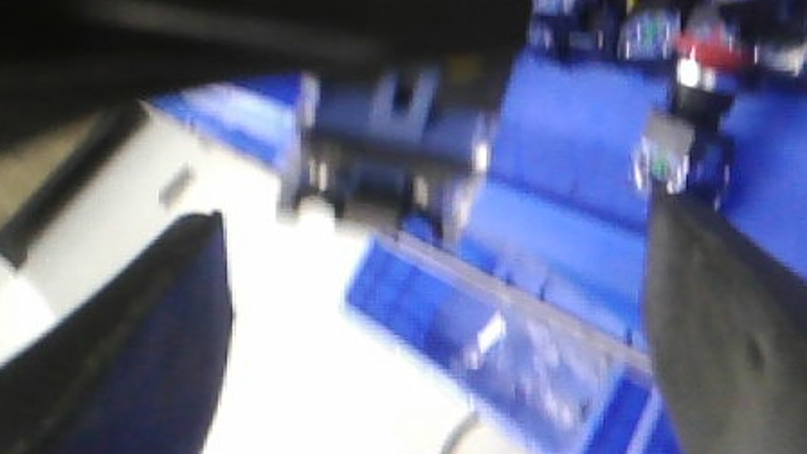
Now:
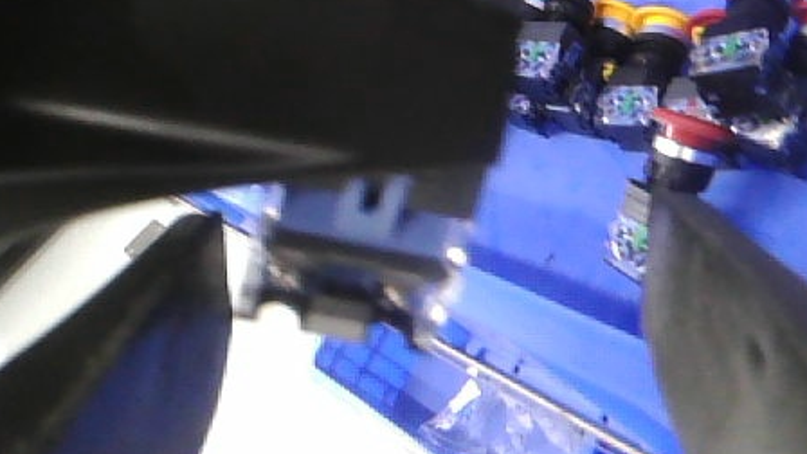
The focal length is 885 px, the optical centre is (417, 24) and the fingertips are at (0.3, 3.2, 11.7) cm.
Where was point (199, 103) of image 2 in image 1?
out of view
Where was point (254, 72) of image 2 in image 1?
out of view
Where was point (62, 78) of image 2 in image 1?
out of view
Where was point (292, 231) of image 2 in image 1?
[327, 129]
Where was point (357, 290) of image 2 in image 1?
[389, 189]
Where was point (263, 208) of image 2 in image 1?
[295, 105]
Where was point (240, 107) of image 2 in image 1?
out of view
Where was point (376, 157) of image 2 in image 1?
[405, 47]
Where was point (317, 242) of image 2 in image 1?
[351, 140]
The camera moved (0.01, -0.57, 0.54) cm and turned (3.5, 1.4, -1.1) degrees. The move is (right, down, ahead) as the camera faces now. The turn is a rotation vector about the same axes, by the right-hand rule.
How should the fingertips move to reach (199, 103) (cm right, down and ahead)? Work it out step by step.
Same point in image 1: out of view, so can't triangulate
Estimated depth ≈ 9.9 cm
Right of the camera = (x − centre x) × depth ÷ focal length = (199 − 417) × 9.9 ÷ 885 = -2.4 cm
Down from the camera = (y − centre y) × depth ÷ focal length = (103 − 24) × 9.9 ÷ 885 = 0.9 cm
Offset = (right, down, depth) − fingertips = (-2.4, 0.9, 9.9) − (0.3, 3.2, 11.7) = (-2.7, -2.3, -1.8) cm
Between the fingers? no
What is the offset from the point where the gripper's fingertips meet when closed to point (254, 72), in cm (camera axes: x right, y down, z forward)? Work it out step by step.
Same point in image 1: out of view, so can't triangulate
Estimated depth ≈ 9.8 cm
Right of the camera = (x − centre x) × depth ÷ focal length = (254 − 417) × 9.8 ÷ 885 = -1.8 cm
Down from the camera = (y − centre y) × depth ÷ focal length = (72 − 24) × 9.8 ÷ 885 = 0.5 cm
Offset = (right, down, depth) − fingertips = (-1.8, 0.5, 9.8) − (0.3, 3.2, 11.7) = (-2.1, -2.7, -1.9) cm
Between the fingers? no
